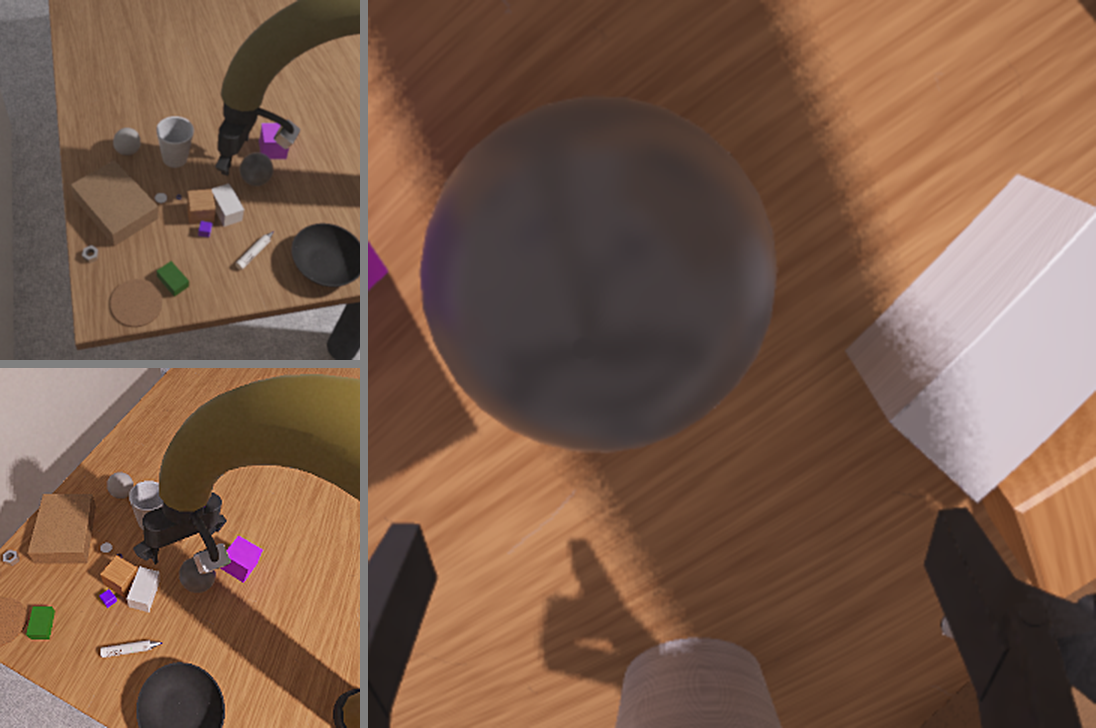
gripper move toward the block at column 1005, row 334 ... Right: 7.0 centimetres, up: 3.0 centimetres, forward: 2.9 centimetres.
